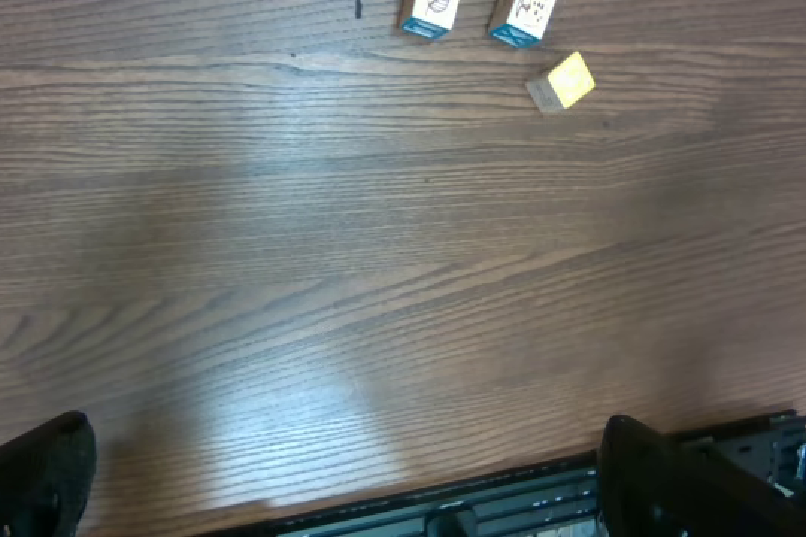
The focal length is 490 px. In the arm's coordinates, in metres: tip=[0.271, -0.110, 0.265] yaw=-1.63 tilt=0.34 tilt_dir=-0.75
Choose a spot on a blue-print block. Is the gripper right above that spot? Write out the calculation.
Blue-print block: at (506, 32)
Spot straight below the gripper: (256, 243)
Gap right in the picture ≈ 0.180 m
Gap up in the picture ≈ 0.153 m
Picture right, in the arm's axes = (cos(yaw), sin(yaw)) = (cos(-1.63), sin(-1.63)) = (-0.059, -0.998)
Picture up, in the arm's axes = (-sin(yaw), cos(yaw)) = (0.998, -0.059)
Move = gap right · picture right + gap up · picture up = 0.180 · (-0.059, -0.998) + 0.153 · (0.998, -0.059) = (0.142, -0.189) m
Target = tip + move = (0.271, -0.110) + (0.142, -0.189) = (0.413, -0.299) m
Distance to move = √(0.142² + (-0.189)²) = 0.236 m
Lined up (within 0.02 m)? 0.236 ≥ 0.02, so no
